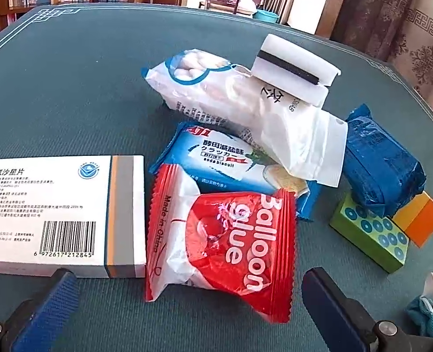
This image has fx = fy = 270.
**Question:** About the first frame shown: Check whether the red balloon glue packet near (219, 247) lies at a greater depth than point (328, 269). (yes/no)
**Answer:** No

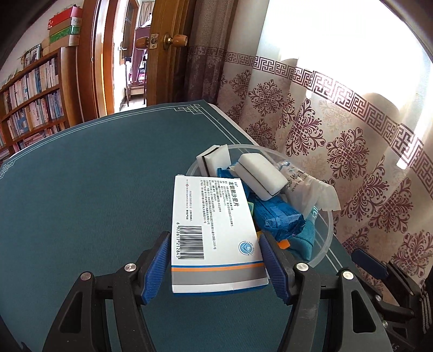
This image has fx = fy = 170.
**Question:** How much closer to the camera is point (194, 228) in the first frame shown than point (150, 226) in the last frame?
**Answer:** 8.2 cm

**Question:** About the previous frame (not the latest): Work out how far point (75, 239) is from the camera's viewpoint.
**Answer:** 10.4 cm

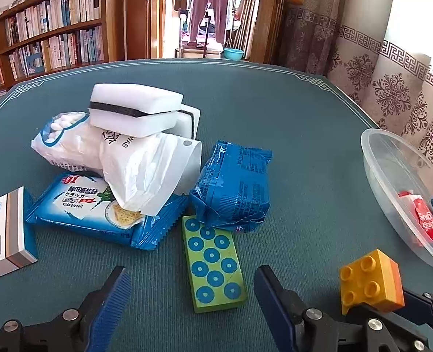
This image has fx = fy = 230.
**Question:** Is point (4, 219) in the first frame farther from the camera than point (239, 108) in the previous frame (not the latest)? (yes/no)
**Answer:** No

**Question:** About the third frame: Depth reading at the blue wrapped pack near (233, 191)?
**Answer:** 13.8 cm

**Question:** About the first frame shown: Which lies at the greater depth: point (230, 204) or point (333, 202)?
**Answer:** Point (333, 202)

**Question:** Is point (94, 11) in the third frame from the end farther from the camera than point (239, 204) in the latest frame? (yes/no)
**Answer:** Yes

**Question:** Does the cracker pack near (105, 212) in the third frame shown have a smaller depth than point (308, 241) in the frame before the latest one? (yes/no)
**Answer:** Yes

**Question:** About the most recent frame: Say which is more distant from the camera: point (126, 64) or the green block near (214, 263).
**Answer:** Point (126, 64)

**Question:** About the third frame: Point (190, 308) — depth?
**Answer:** 11.3 cm

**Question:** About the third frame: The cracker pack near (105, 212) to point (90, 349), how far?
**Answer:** 9.0 cm

